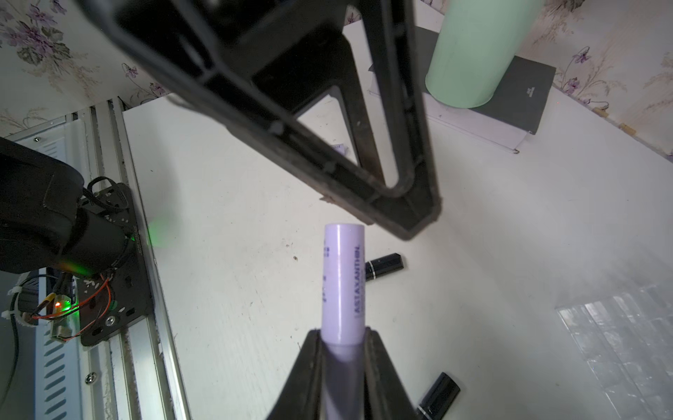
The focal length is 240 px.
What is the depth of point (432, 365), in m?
0.25
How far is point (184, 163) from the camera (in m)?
0.38
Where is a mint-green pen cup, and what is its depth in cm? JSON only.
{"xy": [484, 27], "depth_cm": 27.1}
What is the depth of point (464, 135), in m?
0.39
